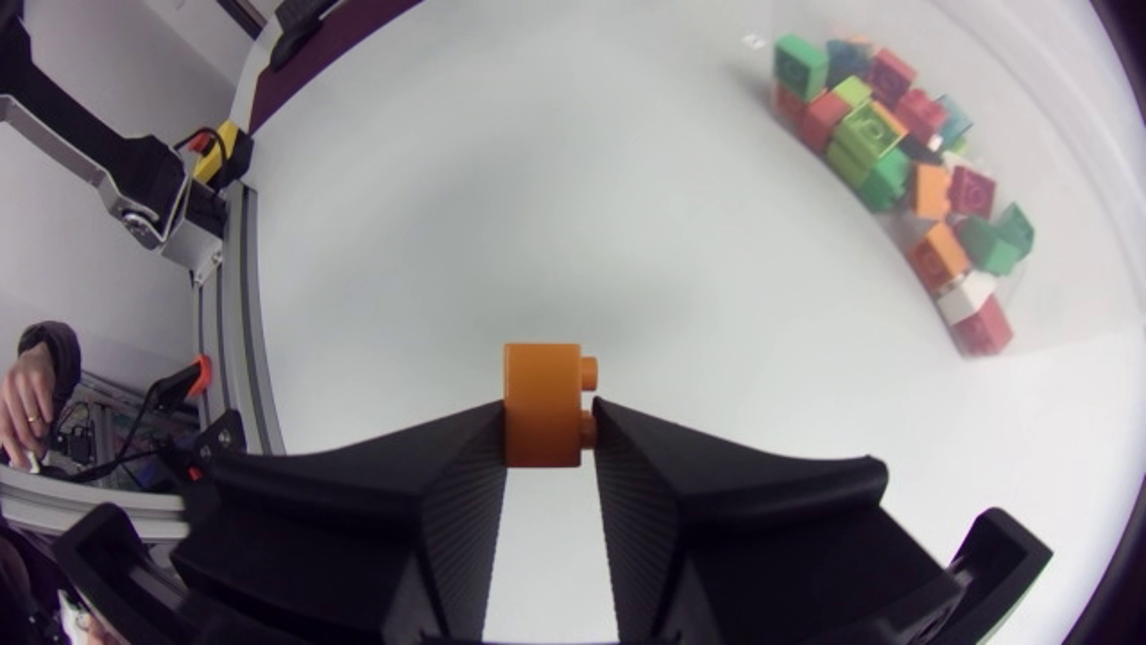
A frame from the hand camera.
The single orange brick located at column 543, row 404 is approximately 19 mm in width.
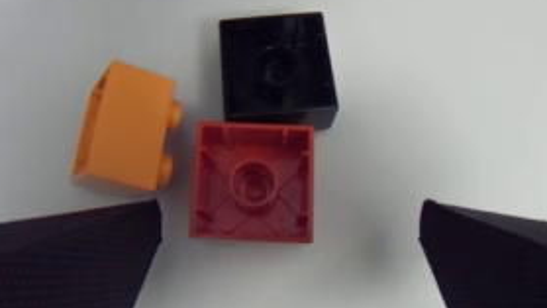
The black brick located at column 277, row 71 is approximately 32 mm in width.
